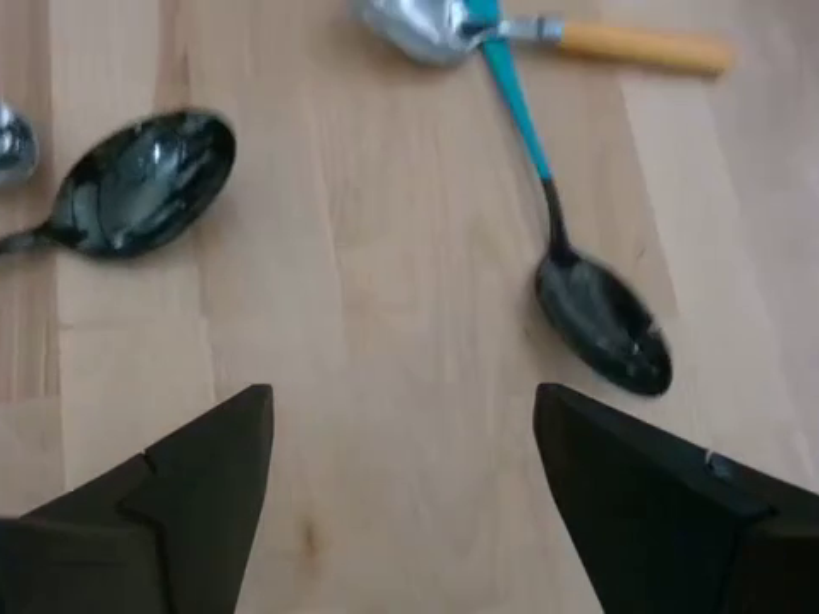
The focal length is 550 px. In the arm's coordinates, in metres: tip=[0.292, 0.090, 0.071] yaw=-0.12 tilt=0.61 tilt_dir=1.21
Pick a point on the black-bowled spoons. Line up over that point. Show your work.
Black-bowled spoons: pixel (142, 171)
Spot straight below the gripper: (343, 417)
Gap right in the image ≈ -0.066 m
Gap up in the image ≈ 0.074 m
Image right, in the arm's axes = (cos(yaw), sin(yaw)) = (cos(-0.12), sin(-0.12)) = (0.993, -0.120)
Image up, in the arm's axes = (-sin(yaw), cos(yaw)) = (0.120, 0.993)
Move = gap right · image right + gap up · image up = -0.066 · (0.993, -0.120) + 0.074 · (0.120, 0.993) = (-0.057, 0.081) m
Target = tip + move = (0.292, 0.090) + (-0.057, 0.081) = (0.235, 0.171) m
Length of the move = √((-0.057)² + 0.081²) = 0.099 m
Lined up already (within 0.02 m)? 0.099 ≥ 0.02, so no
